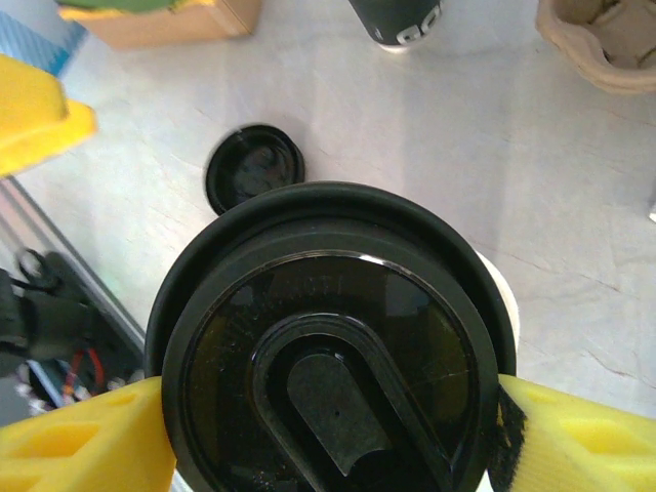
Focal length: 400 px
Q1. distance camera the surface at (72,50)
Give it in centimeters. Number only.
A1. 55.7

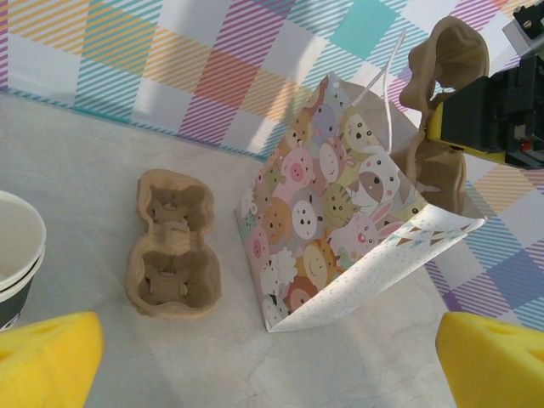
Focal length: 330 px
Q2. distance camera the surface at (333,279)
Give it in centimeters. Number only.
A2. 35.4

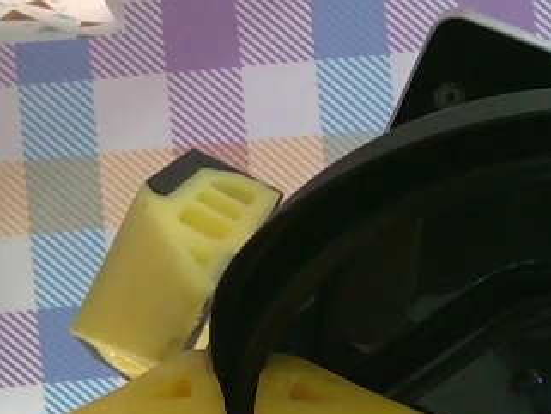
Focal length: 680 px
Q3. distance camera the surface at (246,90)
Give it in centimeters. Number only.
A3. 79.0

